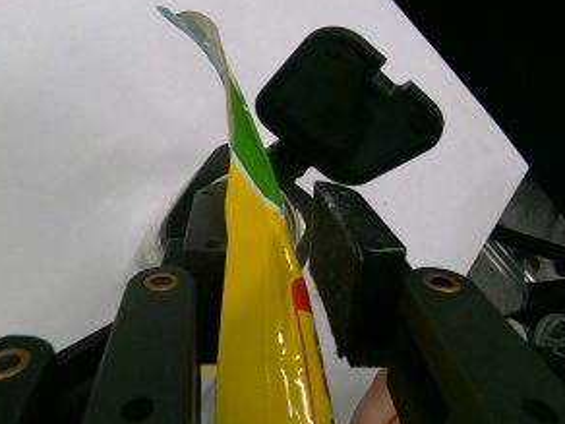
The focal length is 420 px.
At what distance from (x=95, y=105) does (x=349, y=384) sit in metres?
0.270

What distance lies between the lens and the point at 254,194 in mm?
99

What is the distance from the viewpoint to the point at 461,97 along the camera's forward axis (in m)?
0.468

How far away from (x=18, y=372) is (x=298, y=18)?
39.2 centimetres

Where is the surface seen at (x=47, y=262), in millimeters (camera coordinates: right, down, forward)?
(-140, 30, 235)

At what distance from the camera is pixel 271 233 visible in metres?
0.091

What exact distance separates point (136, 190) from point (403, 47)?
12.56 inches

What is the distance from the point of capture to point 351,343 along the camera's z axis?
0.085 m

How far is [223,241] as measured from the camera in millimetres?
87

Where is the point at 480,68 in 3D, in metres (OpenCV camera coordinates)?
(0.514, -0.376, 1.164)

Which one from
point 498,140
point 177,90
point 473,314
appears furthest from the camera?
point 498,140

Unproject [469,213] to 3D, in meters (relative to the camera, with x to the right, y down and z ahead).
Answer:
(0.177, 0.002, 0.426)

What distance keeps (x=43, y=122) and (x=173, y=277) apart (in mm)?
234

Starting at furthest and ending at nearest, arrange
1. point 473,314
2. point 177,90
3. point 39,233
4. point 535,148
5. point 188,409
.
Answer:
point 535,148 → point 177,90 → point 39,233 → point 473,314 → point 188,409

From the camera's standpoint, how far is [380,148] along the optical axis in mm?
205

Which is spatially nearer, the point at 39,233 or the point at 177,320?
the point at 177,320

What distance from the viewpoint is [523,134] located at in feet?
4.152

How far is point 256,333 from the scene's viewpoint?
0.240 feet

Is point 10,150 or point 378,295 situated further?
point 10,150

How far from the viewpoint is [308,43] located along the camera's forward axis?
7.01 inches

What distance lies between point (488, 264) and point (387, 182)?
3.921 feet

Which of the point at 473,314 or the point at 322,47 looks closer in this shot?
the point at 473,314

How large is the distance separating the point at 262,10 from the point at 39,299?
0.294 meters
